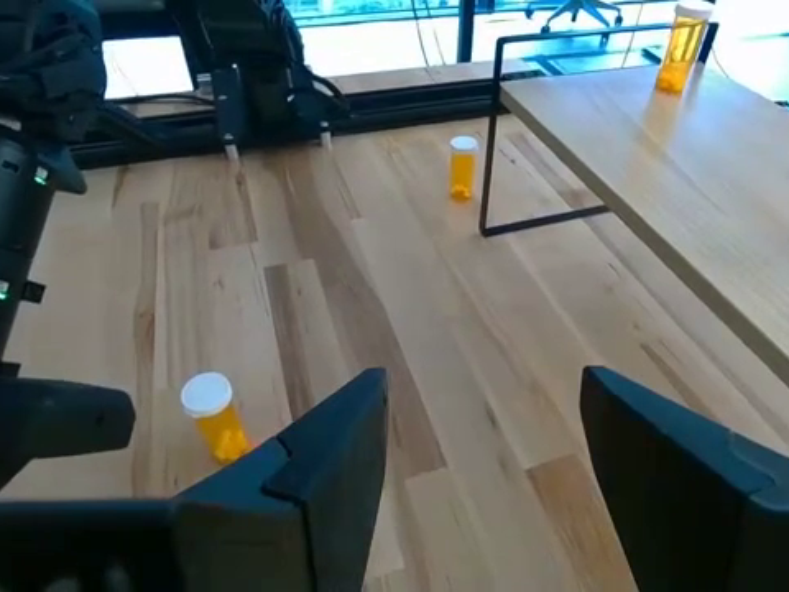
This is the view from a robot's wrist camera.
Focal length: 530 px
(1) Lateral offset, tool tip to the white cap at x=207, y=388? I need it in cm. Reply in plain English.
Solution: The lateral offset of the white cap at x=207, y=388 from the gripper fingertips is 14.3cm to the left.
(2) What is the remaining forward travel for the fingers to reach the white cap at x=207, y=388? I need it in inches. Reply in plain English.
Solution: Only counting the approach direction, the white cap at x=207, y=388 is forward of the fingertip plane by 6.5in.
